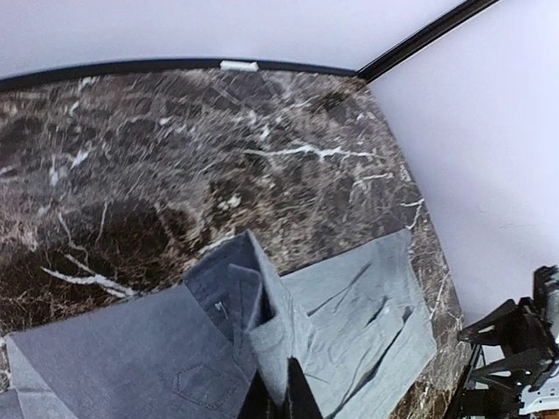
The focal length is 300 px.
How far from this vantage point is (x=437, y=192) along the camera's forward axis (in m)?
0.645

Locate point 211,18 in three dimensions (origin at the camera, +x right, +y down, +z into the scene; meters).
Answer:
(-0.078, -0.224, 0.301)

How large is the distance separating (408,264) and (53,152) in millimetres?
515

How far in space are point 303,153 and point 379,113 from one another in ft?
0.988

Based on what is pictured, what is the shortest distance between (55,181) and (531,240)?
806 mm

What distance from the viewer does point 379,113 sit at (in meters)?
0.602

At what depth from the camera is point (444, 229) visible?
652mm

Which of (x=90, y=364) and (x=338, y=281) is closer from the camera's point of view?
(x=90, y=364)

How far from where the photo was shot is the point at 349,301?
1.169ft

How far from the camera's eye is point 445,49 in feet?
1.751

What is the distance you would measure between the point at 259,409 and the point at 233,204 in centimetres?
25.2

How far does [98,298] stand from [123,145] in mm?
138

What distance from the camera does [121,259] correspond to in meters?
0.221

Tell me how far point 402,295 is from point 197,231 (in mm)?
320

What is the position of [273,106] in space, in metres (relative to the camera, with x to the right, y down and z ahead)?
(-0.008, -0.138, 0.391)

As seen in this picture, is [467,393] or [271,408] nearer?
[271,408]

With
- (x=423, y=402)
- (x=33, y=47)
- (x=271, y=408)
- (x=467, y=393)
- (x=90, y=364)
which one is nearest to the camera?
(x=271, y=408)

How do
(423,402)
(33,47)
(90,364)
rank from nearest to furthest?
1. (90,364)
2. (33,47)
3. (423,402)

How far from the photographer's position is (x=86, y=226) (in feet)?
0.688

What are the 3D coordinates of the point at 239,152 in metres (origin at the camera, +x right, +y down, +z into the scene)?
(-0.045, -0.063, 0.331)

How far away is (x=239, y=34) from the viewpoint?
1.164ft

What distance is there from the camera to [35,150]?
0.637 feet
